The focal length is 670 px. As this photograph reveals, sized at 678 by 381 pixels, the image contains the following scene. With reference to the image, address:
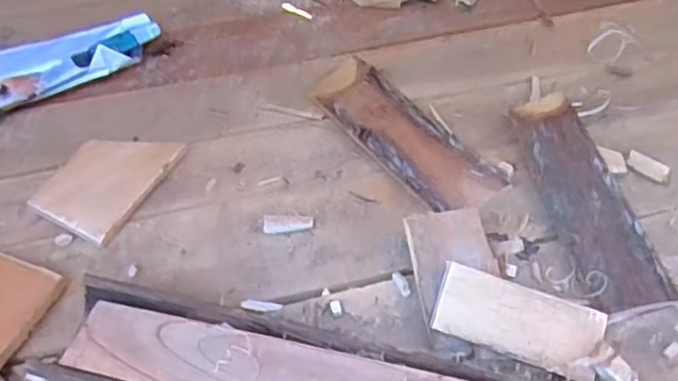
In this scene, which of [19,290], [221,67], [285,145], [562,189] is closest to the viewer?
[19,290]

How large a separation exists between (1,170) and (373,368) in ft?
1.531

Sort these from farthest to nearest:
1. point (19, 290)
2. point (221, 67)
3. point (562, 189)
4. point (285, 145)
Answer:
1. point (221, 67)
2. point (285, 145)
3. point (562, 189)
4. point (19, 290)

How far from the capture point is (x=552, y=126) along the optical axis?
702 millimetres

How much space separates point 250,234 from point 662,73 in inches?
20.73

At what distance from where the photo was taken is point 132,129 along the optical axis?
29.24 inches

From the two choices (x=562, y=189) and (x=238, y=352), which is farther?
(x=562, y=189)

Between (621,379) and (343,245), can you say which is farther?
(343,245)

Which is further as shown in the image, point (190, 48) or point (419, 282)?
point (190, 48)

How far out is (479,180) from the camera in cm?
66.6

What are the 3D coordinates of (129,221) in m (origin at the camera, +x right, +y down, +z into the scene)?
(-0.207, 0.031, 0.658)

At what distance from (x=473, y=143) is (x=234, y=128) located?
265 mm

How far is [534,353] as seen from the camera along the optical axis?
551 mm

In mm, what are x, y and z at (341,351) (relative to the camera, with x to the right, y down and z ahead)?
(2, 126, 521)

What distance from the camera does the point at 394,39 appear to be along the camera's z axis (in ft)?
2.707

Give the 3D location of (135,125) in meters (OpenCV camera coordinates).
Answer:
(-0.228, -0.073, 0.745)

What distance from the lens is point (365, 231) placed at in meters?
0.655

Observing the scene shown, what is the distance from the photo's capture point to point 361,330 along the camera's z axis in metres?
0.589

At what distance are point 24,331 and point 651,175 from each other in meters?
0.623

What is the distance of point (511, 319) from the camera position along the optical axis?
56.1 centimetres

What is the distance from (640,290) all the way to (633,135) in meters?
0.213

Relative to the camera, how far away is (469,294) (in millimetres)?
570

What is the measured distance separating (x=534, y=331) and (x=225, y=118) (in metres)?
0.402
